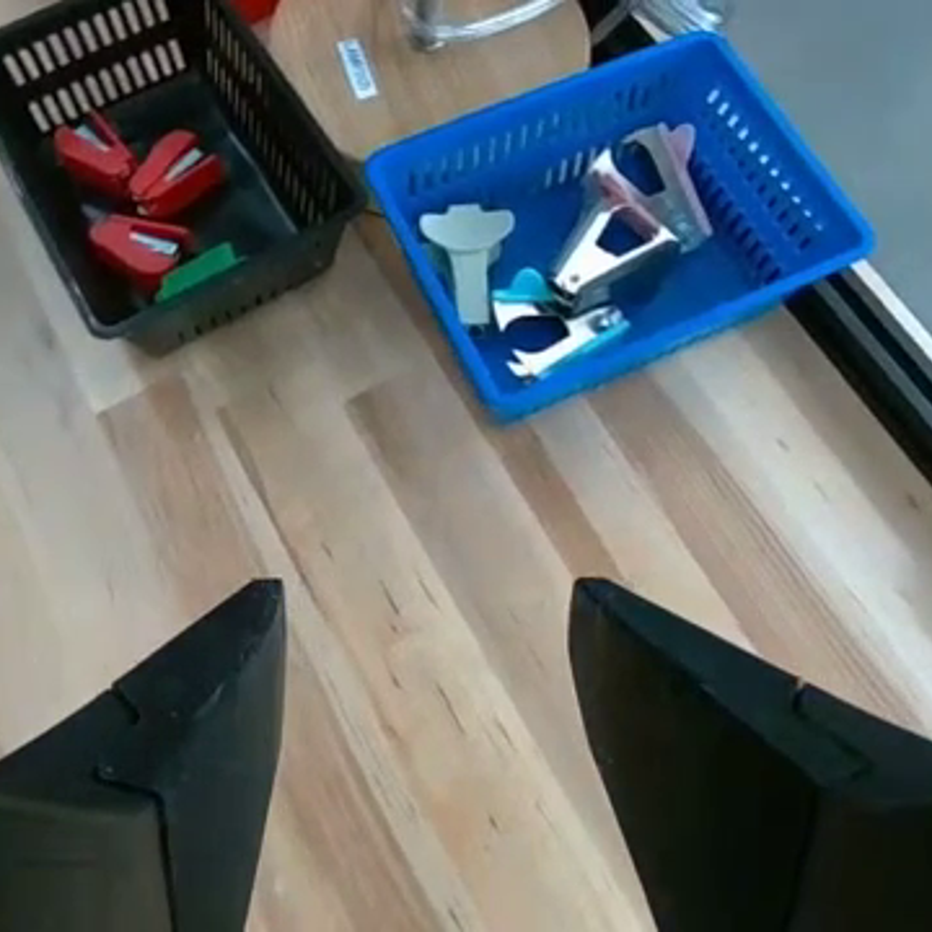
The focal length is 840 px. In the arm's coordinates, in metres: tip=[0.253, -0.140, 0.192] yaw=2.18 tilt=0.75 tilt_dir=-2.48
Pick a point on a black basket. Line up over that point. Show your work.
Black basket: at (156, 63)
Spot straight below the gripper: (418, 736)
Error right in the picture ≈ -0.112 m
Error up in the picture ≈ 0.288 m
Picture right, in the arm's axes = (cos(yaw), sin(yaw)) = (cos(2.18), sin(2.18)) = (-0.572, 0.820)
Picture up, in the arm's axes = (-sin(yaw), cos(yaw)) = (-0.820, -0.572)
Move = error right × picture right + error up × picture up = -0.112 × (-0.572, 0.820) + 0.288 × (-0.820, -0.572) = (-0.172, -0.257) m
Goal = tip + move = (0.253, -0.140) + (-0.172, -0.257) = (0.081, -0.397) m
Length of the move = √((-0.172)² + (-0.257)²) = 0.309 m
Already lined up (within 0.02 m)? 0.309 ≥ 0.02, so no
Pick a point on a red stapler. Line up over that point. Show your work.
Red stapler: at (179, 172)
Spot straight below the gripper: (418, 736)
Error right in the picture ≈ -0.097 m
Error up in the picture ≈ 0.230 m
Picture right, in the arm's axes = (cos(yaw), sin(yaw)) = (cos(2.18), sin(2.18)) = (-0.572, 0.820)
Picture up, in the arm's axes = (-sin(yaw), cos(yaw)) = (-0.820, -0.572)
Move = error right × picture right + error up × picture up = -0.097 × (-0.572, 0.820) + 0.230 × (-0.820, -0.572) = (-0.133, -0.211) m
Goal = tip + move = (0.253, -0.140) + (-0.133, -0.211) = (0.120, -0.351) m
Length of the move = √((-0.133)² + (-0.211)²) = 0.249 m
Already lined up (within 0.02 m)? 0.249 ≥ 0.02, so no
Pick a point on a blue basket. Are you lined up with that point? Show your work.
Blue basket: at (508, 156)
Spot straight below the gripper: (418, 736)
Error right in the picture ≈ 0.041 m
Error up in the picture ≈ 0.220 m
Picture right, in the arm's axes = (cos(yaw), sin(yaw)) = (cos(2.18), sin(2.18)) = (-0.572, 0.820)
Picture up, in the arm's axes = (-sin(yaw), cos(yaw)) = (-0.820, -0.572)
Move = error right × picture right + error up × picture up = 0.041 × (-0.572, 0.820) + 0.220 × (-0.820, -0.572) = (-0.204, -0.092) m
Goal = tip + move = (0.253, -0.140) + (-0.204, -0.092) = (0.049, -0.232) m
Length of the move = √((-0.204)² + (-0.092)²) = 0.224 m
Lined up (within 0.02 m)? 0.224 ≥ 0.02, so no
